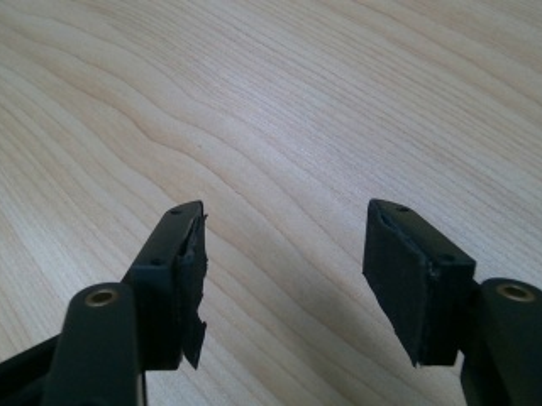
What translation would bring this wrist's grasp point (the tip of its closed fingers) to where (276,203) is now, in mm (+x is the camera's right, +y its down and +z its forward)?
(-2, -8, 33)

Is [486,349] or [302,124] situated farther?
[302,124]

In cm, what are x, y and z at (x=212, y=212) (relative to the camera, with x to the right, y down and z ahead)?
(-2.3, 0.4, 14.6)

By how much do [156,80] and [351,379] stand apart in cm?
15.2

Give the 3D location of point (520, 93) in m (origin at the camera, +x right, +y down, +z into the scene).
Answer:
(0.103, -0.045, 0.155)

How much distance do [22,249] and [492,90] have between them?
0.677ft

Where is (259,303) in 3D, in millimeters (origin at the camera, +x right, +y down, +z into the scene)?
(-4, 36, 132)

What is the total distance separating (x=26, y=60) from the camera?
0.187 meters

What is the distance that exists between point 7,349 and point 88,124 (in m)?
0.100

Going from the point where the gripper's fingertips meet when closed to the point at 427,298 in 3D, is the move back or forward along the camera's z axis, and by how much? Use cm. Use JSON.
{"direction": "back", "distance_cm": 4.1}

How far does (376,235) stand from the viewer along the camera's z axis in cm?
9.3

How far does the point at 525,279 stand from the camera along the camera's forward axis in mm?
128

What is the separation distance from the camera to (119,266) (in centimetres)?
14.1

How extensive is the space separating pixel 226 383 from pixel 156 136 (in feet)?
0.344

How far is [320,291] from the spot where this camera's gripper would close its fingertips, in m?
0.033

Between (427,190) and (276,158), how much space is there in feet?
0.196

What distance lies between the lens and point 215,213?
0.478ft

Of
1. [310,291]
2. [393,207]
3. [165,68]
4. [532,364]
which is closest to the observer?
[532,364]

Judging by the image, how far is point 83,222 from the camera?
149 millimetres

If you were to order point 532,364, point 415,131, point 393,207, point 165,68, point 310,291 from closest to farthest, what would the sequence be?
point 532,364, point 393,207, point 310,291, point 415,131, point 165,68

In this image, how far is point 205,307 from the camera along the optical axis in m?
0.133

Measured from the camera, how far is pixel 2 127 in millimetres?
172

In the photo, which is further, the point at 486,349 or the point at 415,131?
the point at 415,131

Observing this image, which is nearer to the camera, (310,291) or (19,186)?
(310,291)

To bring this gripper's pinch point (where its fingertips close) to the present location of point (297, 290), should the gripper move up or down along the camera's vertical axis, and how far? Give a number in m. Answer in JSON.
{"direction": "down", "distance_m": 0.023}

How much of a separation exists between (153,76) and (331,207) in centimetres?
10.6

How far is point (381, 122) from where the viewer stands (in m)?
0.155
